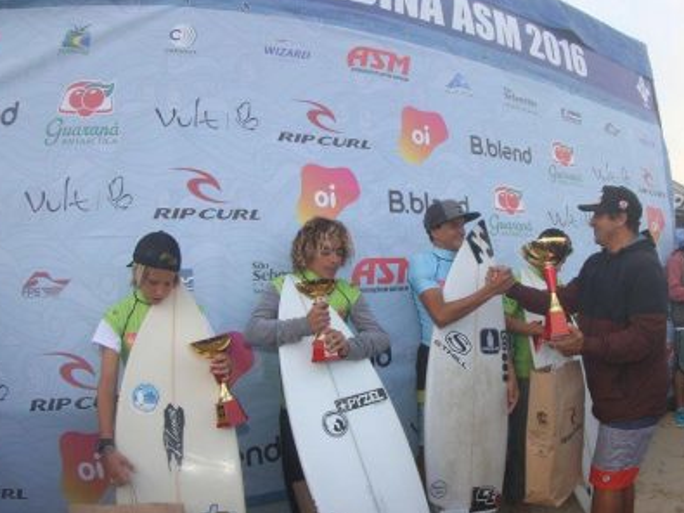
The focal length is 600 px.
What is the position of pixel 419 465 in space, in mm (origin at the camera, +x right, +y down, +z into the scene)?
(477, 1273, 3606)

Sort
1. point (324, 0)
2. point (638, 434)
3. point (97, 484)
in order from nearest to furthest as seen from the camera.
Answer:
point (638, 434)
point (97, 484)
point (324, 0)

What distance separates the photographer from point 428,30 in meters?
4.20

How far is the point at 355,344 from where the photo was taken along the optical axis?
9.17 feet

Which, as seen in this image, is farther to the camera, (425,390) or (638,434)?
(425,390)

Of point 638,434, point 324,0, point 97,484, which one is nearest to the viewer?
point 638,434

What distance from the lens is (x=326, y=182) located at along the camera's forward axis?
3.60 metres

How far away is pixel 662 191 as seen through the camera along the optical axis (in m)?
6.00

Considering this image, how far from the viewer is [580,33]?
5.32m

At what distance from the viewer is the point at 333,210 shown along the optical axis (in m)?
3.57

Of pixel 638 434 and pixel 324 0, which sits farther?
pixel 324 0

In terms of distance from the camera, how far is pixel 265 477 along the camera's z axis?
10.8 feet

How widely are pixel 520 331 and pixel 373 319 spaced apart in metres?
0.92

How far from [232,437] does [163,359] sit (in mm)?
449

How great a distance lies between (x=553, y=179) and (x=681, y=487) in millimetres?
2373

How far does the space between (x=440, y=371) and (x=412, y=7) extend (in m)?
2.54

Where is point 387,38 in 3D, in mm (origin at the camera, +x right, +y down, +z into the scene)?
(304, -1414, 3995)

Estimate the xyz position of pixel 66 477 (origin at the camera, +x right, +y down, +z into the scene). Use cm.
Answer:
(-135, 110, 313)

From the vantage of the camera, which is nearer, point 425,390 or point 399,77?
point 425,390

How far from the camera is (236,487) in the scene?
2.55m

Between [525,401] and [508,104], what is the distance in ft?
7.42

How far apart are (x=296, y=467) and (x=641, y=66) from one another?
218 inches

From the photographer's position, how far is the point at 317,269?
9.56 feet
